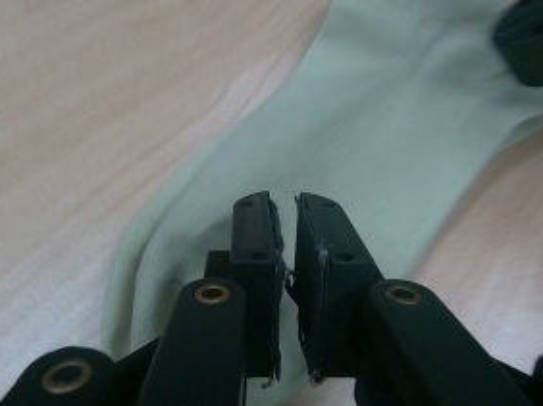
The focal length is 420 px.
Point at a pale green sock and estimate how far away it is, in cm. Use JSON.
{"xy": [401, 104], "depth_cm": 15.0}
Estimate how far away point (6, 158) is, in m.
0.150
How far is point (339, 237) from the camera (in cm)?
8.3
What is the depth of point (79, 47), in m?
0.173
